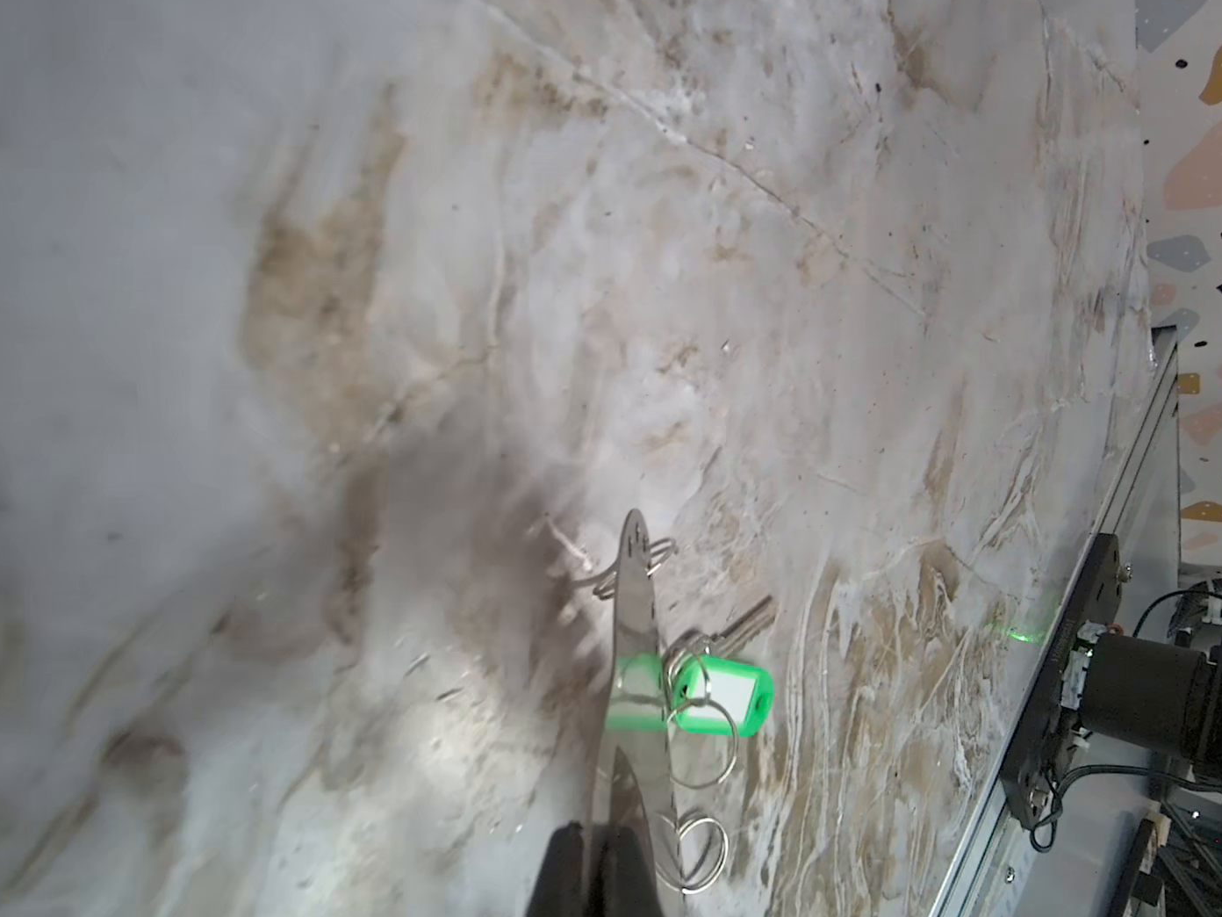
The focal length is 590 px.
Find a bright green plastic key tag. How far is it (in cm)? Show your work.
Position in the image: (733, 684)
Edge pixels: (721, 735), (726, 659)
Size in the image = √((726 - 721)² + (735 - 659)²) = 76 px
Actual size ≈ 2.4 cm
Depth = focal length × actual size / size in the image = 590 × 2.4 / 76 = 18.6 cm
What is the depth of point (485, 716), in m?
0.138
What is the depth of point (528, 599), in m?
0.141
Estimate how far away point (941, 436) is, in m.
0.260
